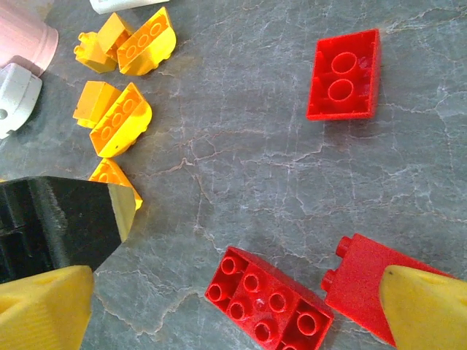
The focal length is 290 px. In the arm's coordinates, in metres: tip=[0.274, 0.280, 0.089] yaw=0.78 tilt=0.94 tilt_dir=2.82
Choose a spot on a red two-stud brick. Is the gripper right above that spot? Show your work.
Red two-stud brick: pixel (351, 286)
Going straight down, the gripper lands at: (309, 278)
Gap right in the image ≈ 0.028 m
Gap up in the image ≈ -0.002 m
Image right, in the arm's axes = (cos(yaw), sin(yaw)) = (cos(0.78), sin(0.78)) = (0.711, 0.703)
Image up, in the arm's axes = (-sin(yaw), cos(yaw)) = (-0.703, 0.711)
Move = gap right · image right + gap up · image up = 0.028 · (0.711, 0.703) + (-0.002) · (-0.703, 0.711) = (0.021, 0.018) m
New position = tip + move = (0.274, 0.280) + (0.021, 0.018) = (0.295, 0.298) m
Distance to move = √(0.021² + 0.018²) = 0.028 m
Lined up (within 0.02 m)? 0.028 ≥ 0.02, so no
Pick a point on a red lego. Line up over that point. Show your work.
Red lego: pixel (347, 60)
Going straight down, the gripper lands at: (309, 278)
Gap right in the image ≈ 0.039 m
Gap up in the image ≈ 0.109 m
Image right, in the arm's axes = (cos(yaw), sin(yaw)) = (cos(0.78), sin(0.78)) = (0.711, 0.703)
Image up, in the arm's axes = (-sin(yaw), cos(yaw)) = (-0.703, 0.711)
Move = gap right · image right + gap up · image up = 0.039 · (0.711, 0.703) + 0.109 · (-0.703, 0.711) = (-0.049, 0.105) m
New position = tip + move = (0.274, 0.280) + (-0.049, 0.105) = (0.225, 0.385) m
Distance to move = √((-0.049)² + 0.105²) = 0.116 m
Lined up before moving (within 0.02 m)? 0.116 ≥ 0.02, so no
